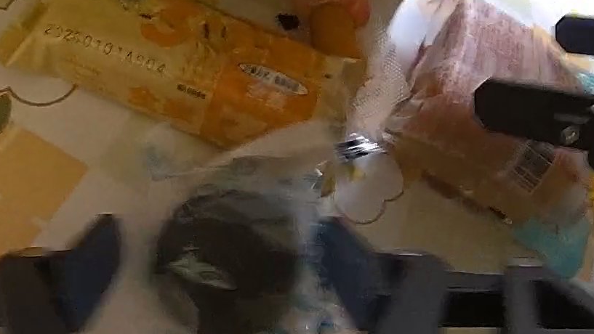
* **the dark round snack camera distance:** 5.2 in
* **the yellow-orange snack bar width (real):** 1.7 in
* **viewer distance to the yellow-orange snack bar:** 6.8 in
